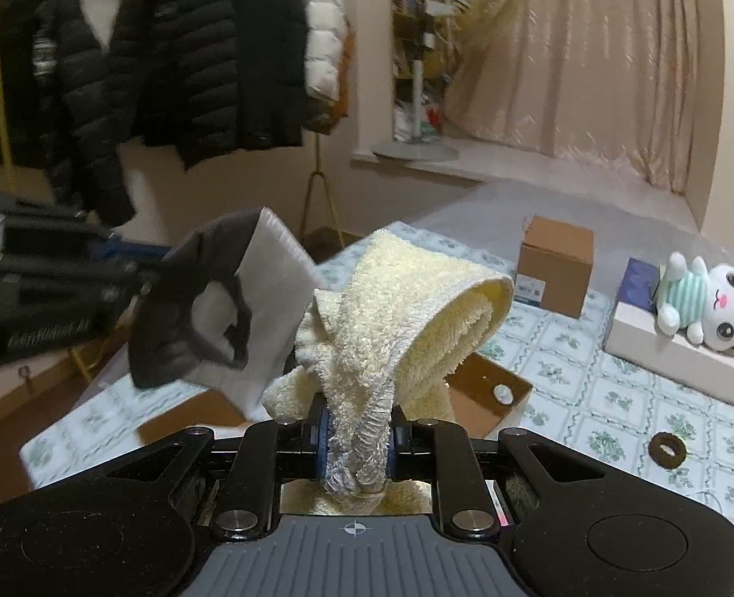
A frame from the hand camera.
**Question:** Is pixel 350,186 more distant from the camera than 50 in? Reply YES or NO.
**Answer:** YES

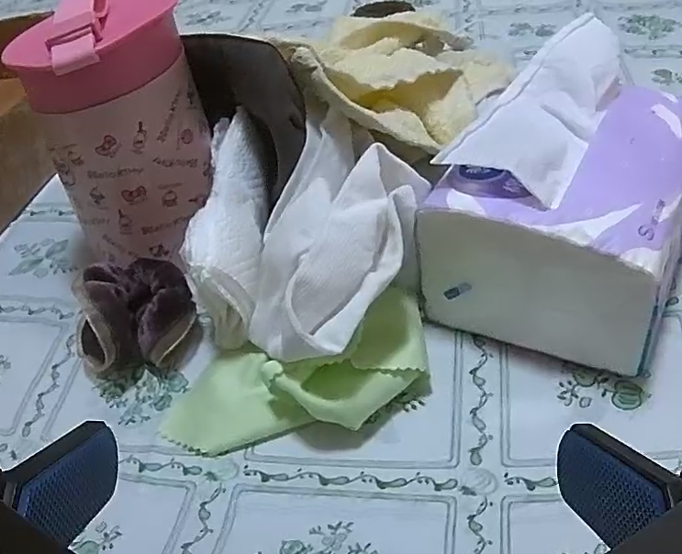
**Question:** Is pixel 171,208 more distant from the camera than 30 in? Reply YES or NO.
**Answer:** NO

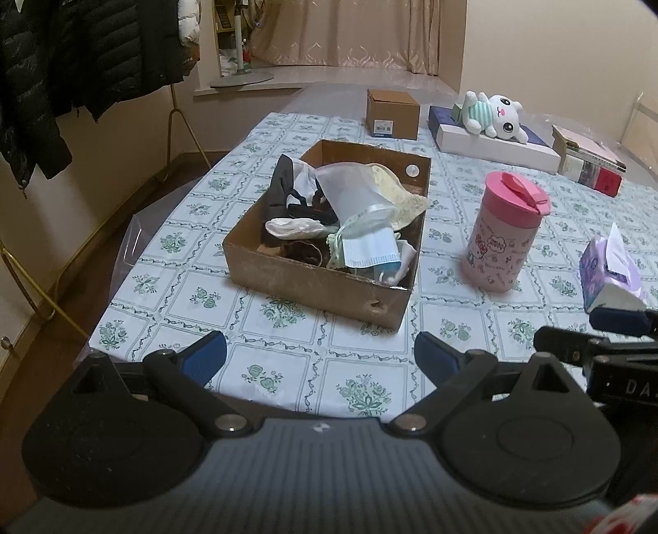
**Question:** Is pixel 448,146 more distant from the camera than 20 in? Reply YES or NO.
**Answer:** YES

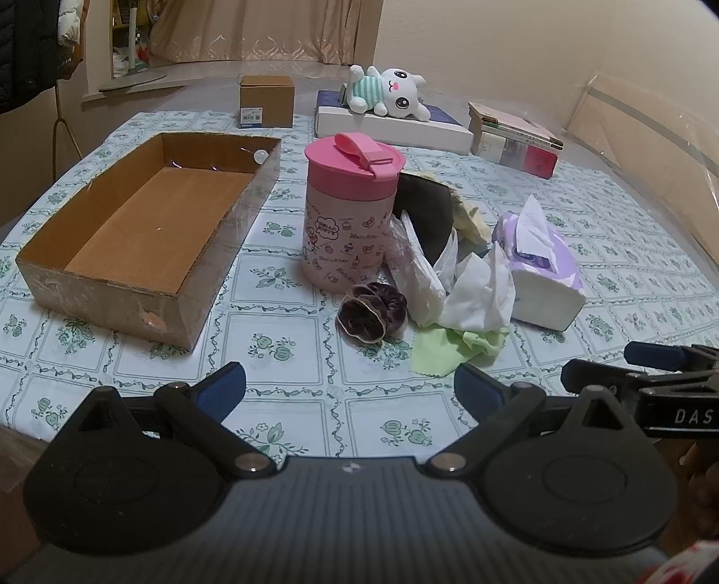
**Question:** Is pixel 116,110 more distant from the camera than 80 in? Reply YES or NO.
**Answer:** NO

